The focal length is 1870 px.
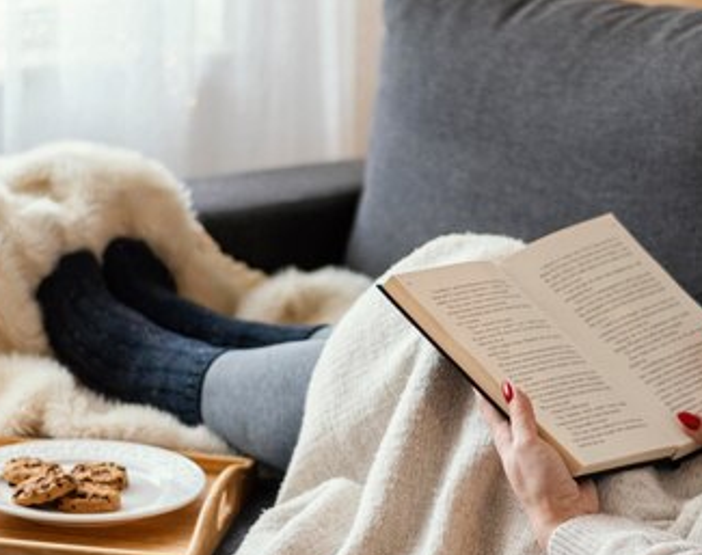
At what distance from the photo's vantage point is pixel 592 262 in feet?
5.82

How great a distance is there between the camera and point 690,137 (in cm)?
200

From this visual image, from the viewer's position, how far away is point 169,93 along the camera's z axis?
9.07 feet

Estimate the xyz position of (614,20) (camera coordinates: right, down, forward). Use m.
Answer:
(0.31, -0.30, 2.20)

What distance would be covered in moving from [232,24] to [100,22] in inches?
9.4

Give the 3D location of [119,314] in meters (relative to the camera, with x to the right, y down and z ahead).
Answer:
(-0.27, 0.04, 2.15)

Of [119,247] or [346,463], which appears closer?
[346,463]

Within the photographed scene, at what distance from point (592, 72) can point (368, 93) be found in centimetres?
89

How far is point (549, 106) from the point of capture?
7.13ft

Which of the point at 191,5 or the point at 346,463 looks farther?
the point at 191,5

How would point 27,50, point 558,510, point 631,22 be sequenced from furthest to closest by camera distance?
point 27,50 > point 631,22 > point 558,510

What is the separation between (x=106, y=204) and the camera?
89.4 inches

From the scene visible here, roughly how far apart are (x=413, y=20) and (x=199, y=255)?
410 millimetres

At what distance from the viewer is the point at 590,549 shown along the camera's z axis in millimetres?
1417

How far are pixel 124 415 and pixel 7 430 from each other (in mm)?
123

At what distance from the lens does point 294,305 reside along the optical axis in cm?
233

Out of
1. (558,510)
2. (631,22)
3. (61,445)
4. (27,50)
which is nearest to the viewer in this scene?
(558,510)

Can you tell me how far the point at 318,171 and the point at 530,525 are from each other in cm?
111

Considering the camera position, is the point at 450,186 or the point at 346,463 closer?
the point at 346,463

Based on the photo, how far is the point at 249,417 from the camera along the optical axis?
1.91 meters

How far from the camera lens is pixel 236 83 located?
9.37ft

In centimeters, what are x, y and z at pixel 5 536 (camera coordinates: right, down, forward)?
(-31, 23, 167)

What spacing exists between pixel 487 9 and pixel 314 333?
0.49m
